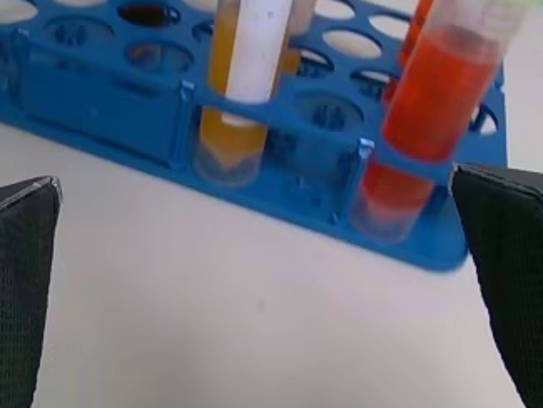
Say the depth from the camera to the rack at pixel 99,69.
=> Roughly 10.0 in.
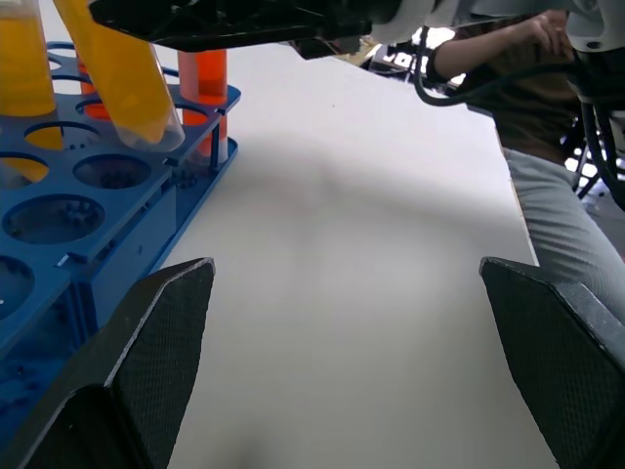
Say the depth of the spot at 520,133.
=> Roughly 37.2 in.
